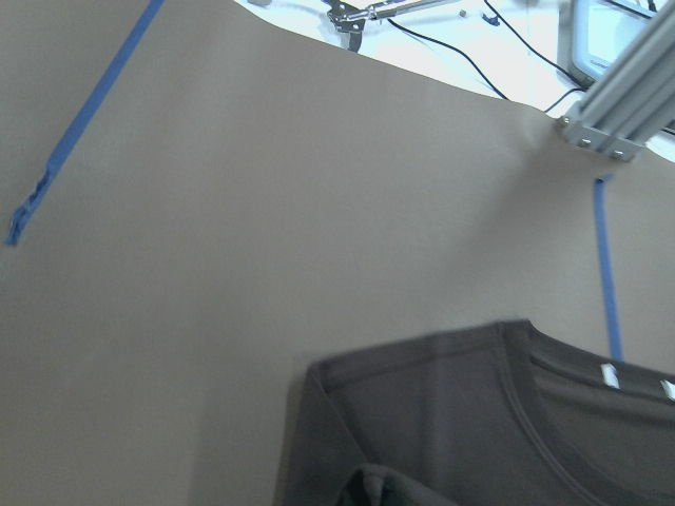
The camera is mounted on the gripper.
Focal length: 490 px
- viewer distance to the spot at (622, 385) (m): 0.335
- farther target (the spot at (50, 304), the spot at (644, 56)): spot at (644, 56)
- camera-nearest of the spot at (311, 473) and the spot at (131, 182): spot at (311, 473)
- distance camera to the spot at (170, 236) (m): 0.310
